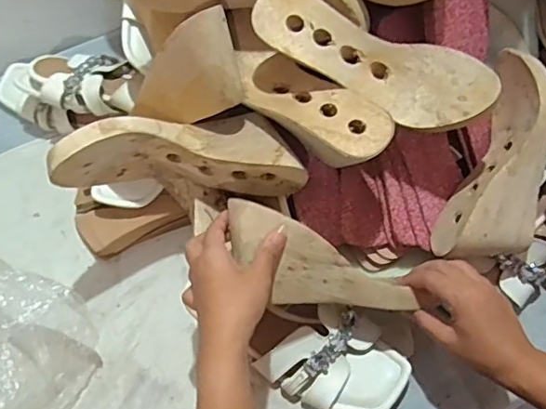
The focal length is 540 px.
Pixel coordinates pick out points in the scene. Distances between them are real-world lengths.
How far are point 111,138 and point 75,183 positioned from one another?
0.179 ft

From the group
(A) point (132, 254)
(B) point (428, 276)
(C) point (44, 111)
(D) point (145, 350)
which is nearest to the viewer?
(B) point (428, 276)

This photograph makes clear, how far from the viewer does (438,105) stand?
49.0 centimetres

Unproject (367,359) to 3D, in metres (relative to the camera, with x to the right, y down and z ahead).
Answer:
(0.093, 0.151, 0.522)

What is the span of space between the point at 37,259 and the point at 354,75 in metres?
0.411

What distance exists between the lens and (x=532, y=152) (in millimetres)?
500

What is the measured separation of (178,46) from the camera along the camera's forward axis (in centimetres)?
48.2

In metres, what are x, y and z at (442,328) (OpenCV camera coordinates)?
(0.147, 0.108, 0.458)

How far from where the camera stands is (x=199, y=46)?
48.2 cm

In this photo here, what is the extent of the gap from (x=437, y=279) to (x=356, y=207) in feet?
0.450

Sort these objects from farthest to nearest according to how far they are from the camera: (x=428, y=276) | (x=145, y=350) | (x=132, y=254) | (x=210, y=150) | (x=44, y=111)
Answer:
(x=44, y=111)
(x=132, y=254)
(x=145, y=350)
(x=210, y=150)
(x=428, y=276)

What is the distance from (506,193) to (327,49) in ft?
0.706

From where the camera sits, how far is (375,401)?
50.4 centimetres

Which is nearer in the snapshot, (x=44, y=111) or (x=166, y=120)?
(x=166, y=120)

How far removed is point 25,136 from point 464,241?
0.572 meters

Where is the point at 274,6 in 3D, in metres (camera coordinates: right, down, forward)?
(0.002, -0.178, 0.492)

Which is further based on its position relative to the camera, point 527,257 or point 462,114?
point 527,257

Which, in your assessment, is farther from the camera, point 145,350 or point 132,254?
point 132,254

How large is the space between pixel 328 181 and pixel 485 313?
0.214m

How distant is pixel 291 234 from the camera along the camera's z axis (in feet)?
1.568

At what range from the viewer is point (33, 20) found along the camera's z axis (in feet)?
2.447

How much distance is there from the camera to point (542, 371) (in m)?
0.404

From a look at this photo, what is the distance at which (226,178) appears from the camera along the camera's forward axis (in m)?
0.543
